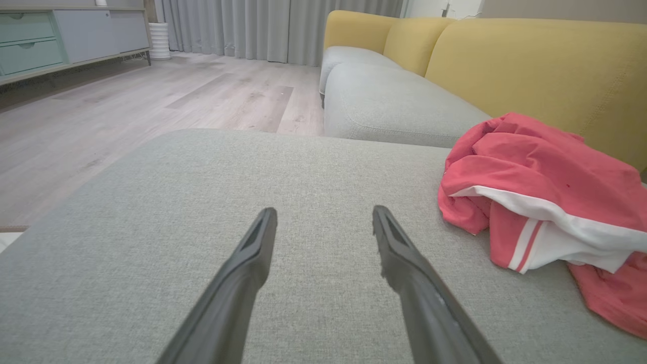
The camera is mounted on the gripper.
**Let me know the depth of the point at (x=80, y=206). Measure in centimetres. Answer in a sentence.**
Looking through the camera, the point at (x=80, y=206) is about 25.5 centimetres away.

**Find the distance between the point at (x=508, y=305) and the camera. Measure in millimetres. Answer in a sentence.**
The point at (x=508, y=305) sits 203 millimetres from the camera.

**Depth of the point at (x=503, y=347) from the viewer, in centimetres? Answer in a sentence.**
Along the camera's viewing axis, the point at (x=503, y=347) is 17.7 centimetres out.

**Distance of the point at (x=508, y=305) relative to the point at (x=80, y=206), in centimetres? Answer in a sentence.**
The real-world distance between the point at (x=80, y=206) and the point at (x=508, y=305) is approximately 42.9 centimetres.

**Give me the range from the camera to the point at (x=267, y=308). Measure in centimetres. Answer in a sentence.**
The camera is separated from the point at (x=267, y=308) by 18.4 centimetres.

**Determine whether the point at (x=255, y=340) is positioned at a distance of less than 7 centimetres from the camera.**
Nope

